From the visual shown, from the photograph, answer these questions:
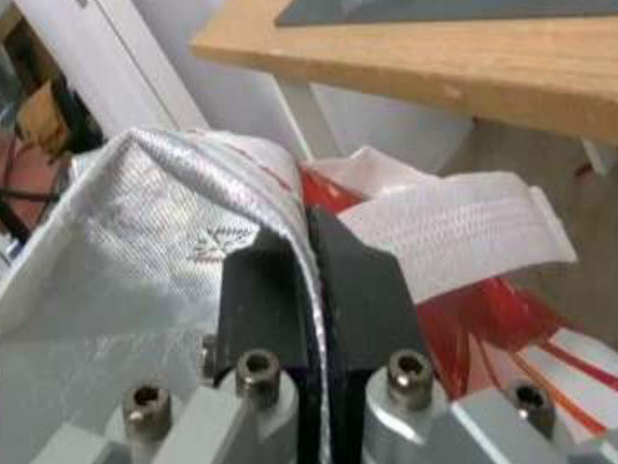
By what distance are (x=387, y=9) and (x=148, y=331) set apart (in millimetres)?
317

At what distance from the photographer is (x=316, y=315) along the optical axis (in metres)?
0.11

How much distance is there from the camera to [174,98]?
1158mm

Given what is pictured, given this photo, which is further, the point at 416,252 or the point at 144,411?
the point at 416,252

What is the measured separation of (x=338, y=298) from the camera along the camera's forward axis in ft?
0.36

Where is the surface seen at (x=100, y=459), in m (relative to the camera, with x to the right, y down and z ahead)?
(-0.029, 0.024, 0.076)

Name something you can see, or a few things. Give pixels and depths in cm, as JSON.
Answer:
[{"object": "white strap", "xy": [472, 232], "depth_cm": 18.2}]

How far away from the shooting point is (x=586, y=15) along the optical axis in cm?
27.1

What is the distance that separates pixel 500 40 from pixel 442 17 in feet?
0.22

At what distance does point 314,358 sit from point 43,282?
0.10 meters

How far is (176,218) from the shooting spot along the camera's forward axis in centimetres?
15.2

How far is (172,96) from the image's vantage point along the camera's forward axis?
1155 mm

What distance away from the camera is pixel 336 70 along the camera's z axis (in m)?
0.45

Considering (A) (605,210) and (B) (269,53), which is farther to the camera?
(A) (605,210)

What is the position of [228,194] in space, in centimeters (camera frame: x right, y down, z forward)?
(-2.0, -0.7, 13.3)

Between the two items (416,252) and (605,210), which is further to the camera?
(605,210)

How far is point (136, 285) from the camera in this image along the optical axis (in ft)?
0.54

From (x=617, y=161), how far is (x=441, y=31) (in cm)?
106.8
